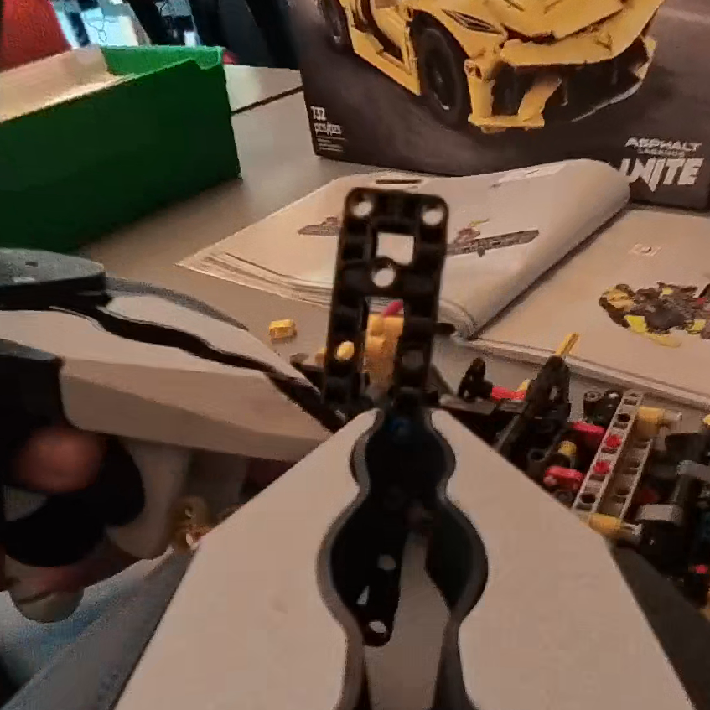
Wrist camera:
Query: which of point x=98, y=636 and point x=702, y=588 does the camera see from farther away
Result: I think point x=702, y=588.
Query: Camera distance of point x=507, y=598?
Result: Roughly 8.1 cm.
Query: Does the camera see point x=160, y=133 from a shorter distance than point x=621, y=111? Answer yes or no.
Result: No.
Query: Now find how far point x=405, y=20 is from point x=621, y=111.
Result: roughly 18.9 cm
Query: How far is point x=405, y=20 from me, looking through this camera?
Result: Roughly 57.4 cm from the viewpoint.
Query: Work out how far point x=575, y=631 is from the camera's viewpoint.
Result: Roughly 7.5 cm.
